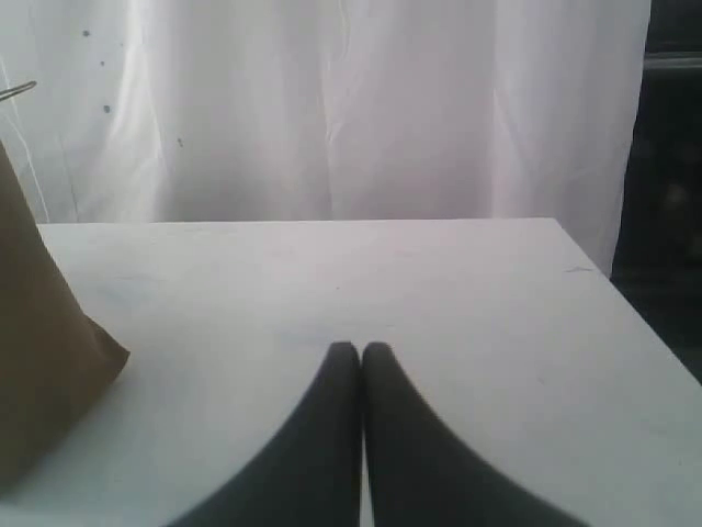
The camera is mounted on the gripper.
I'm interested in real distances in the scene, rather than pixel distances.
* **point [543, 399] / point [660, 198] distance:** 0.68 m
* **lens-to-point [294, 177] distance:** 0.82 m
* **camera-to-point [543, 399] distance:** 0.42 m
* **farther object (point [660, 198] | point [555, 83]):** Point [660, 198]
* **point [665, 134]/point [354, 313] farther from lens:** Point [665, 134]
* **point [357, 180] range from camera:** 0.82 m
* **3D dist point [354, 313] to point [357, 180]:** 0.32 m
